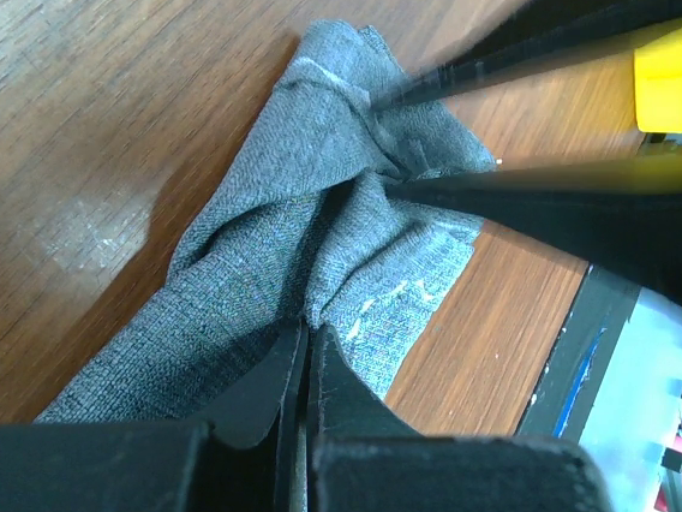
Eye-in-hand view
the surface at (171, 411) or the surface at (602, 278) farther away - The surface at (602, 278)
the surface at (112, 183) or the surface at (636, 399) farther away - The surface at (636, 399)
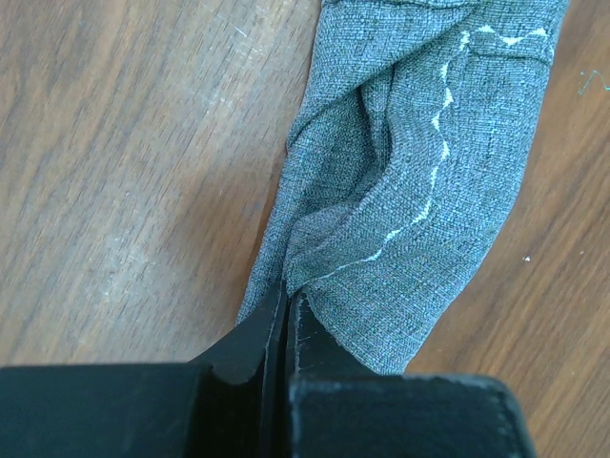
the surface at (289, 146) or the surface at (571, 315) farther away - The surface at (571, 315)
the surface at (378, 439) or the surface at (317, 345) farther away - The surface at (317, 345)
